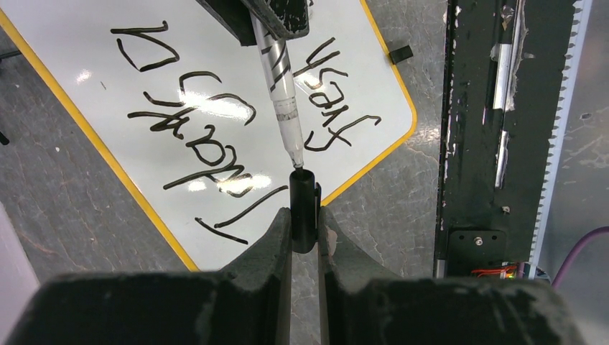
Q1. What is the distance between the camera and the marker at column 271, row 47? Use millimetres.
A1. Approximately 105 mm

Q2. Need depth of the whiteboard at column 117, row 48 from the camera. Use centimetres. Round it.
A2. Approximately 22 cm

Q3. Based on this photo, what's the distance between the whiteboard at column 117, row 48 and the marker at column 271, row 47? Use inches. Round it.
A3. Approximately 7 in

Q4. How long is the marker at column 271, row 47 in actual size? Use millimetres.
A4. Approximately 53 mm

